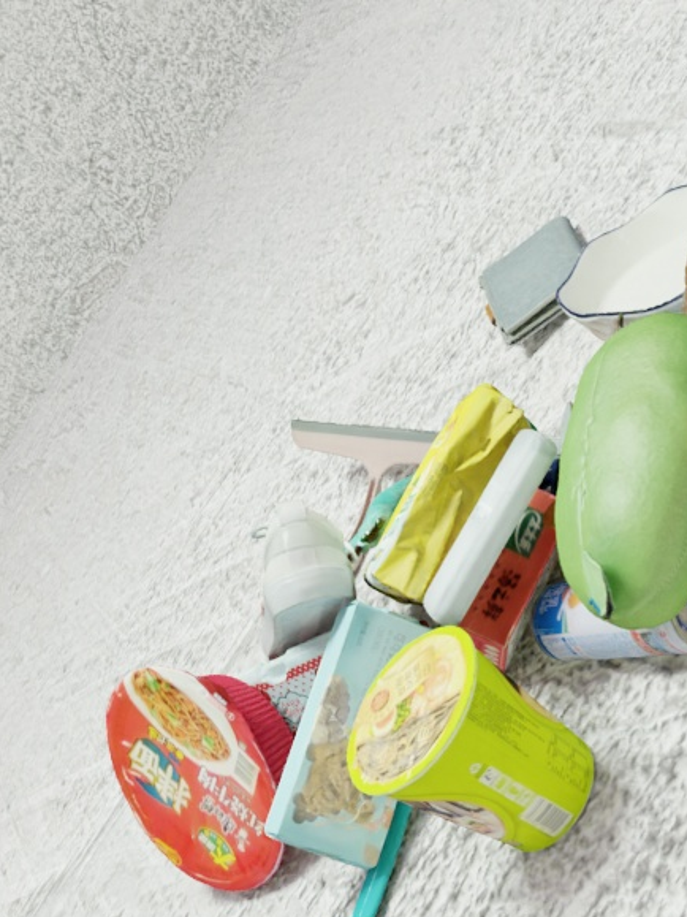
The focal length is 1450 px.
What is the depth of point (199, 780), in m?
1.11
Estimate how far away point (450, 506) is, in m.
1.04
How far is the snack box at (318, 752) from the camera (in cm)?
101.7
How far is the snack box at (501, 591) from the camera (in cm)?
98.8
